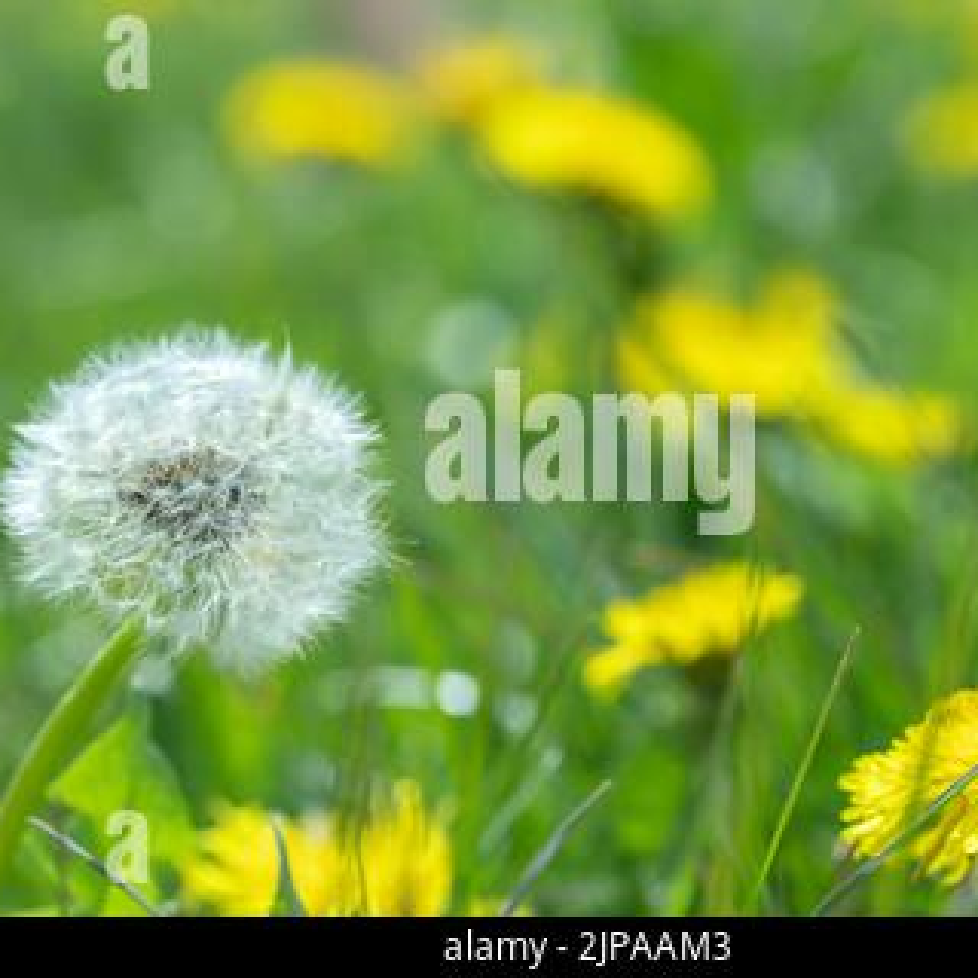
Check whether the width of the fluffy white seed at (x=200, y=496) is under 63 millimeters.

yes

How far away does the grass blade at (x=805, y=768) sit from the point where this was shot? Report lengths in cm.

~36.9 centimeters

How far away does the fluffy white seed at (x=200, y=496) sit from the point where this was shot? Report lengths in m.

~0.364 meters

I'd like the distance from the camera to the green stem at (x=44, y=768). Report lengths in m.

~0.373 meters

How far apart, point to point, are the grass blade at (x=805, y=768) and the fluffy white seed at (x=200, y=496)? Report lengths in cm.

~7.2 centimeters

